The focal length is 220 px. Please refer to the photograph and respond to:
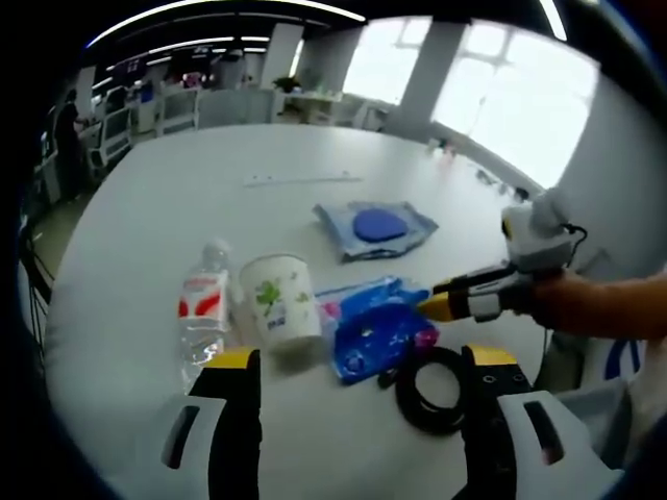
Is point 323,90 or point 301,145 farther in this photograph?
point 323,90

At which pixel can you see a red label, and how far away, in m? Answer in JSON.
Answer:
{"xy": [203, 307], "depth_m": 0.147}

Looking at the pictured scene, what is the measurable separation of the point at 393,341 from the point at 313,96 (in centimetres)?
337.0

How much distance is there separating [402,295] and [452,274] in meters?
0.14

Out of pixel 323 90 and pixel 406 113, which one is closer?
pixel 406 113

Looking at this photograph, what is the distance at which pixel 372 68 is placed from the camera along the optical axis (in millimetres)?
2782

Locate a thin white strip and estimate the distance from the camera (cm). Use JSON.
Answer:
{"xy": [302, 179], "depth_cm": 46.1}

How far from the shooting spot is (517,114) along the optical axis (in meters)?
1.46

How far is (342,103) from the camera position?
2.47 m

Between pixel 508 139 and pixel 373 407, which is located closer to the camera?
pixel 373 407

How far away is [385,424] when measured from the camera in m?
0.17

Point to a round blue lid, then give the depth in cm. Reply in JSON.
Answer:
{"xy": [375, 227], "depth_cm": 36.9}

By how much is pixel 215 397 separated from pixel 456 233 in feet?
1.69

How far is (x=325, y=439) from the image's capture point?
14.4 centimetres

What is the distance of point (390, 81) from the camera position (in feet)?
8.63

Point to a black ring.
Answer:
(434, 388)

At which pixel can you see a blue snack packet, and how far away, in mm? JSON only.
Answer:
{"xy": [369, 329], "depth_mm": 226}

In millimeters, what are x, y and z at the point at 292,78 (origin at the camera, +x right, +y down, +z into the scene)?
(-924, -2655, 2411)

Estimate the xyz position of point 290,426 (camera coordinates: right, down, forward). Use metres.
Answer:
(-0.055, 0.147, 0.145)

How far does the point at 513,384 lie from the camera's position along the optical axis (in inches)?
2.44

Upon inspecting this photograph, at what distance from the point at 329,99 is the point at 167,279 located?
126.66 inches

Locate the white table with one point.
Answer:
(156,208)

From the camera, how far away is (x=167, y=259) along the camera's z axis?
220 mm
